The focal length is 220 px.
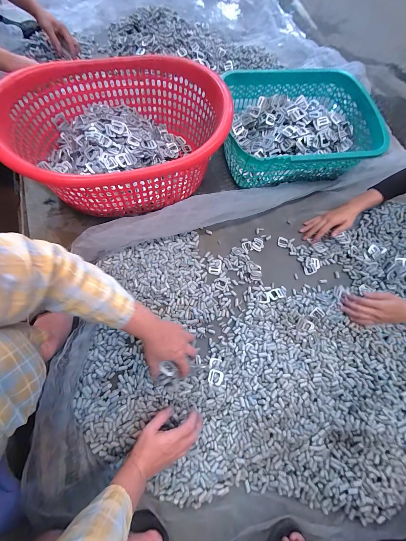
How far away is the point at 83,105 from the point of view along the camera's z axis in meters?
0.616

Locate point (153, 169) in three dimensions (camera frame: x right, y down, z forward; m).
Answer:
(-0.104, -0.210, 0.459)

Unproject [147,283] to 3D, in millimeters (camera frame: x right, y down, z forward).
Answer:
(-138, 32, 547)

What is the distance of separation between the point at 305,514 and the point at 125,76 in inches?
44.29

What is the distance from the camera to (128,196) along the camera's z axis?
526 millimetres

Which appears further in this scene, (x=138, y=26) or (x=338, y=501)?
(x=138, y=26)

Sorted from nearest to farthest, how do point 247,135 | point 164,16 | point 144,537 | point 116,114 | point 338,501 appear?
point 144,537, point 338,501, point 116,114, point 247,135, point 164,16

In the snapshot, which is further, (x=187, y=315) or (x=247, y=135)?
(x=247, y=135)

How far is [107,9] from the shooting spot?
0.892 m

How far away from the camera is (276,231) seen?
66.2 centimetres

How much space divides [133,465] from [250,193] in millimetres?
662

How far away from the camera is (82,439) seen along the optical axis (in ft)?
1.446

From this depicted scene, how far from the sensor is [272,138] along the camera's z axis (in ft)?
2.236

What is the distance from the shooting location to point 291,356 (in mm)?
527

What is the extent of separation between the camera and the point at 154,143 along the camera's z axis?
643 mm

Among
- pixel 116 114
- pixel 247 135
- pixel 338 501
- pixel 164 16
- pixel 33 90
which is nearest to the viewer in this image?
pixel 338 501

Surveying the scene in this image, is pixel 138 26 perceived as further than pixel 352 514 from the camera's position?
Yes

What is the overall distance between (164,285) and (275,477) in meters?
0.476

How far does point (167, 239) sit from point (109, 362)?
33.2 centimetres

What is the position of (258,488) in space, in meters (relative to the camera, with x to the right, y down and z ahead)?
(0.114, 0.448, 0.452)

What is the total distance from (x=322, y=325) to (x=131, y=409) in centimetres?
49.6

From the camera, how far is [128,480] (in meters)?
0.354

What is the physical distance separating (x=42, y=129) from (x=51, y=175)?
29.3 centimetres
